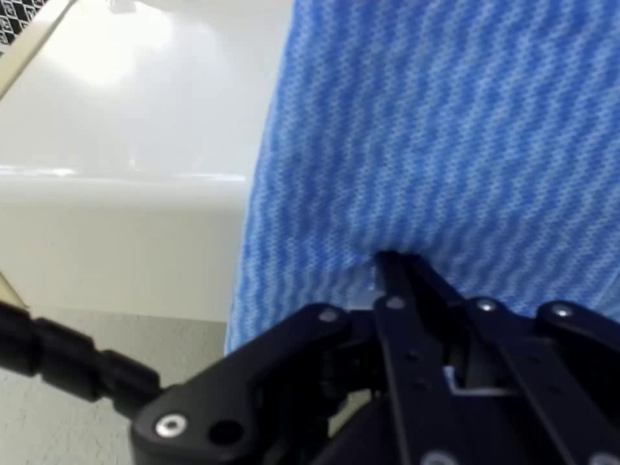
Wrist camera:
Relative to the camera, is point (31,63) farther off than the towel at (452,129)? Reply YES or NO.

YES

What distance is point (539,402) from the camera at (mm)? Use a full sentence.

The distance from the camera to point (539,402) is 82 mm.

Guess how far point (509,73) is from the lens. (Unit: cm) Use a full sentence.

In this image, the depth of point (509,73) is roughly 13 cm.

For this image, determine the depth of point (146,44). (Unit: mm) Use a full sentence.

The camera is separated from point (146,44) by 232 mm.

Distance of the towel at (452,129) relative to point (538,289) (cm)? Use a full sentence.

The vector from point (538,289) to the towel at (452,129) has a length of 7 cm.

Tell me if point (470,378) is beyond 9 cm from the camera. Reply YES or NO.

YES

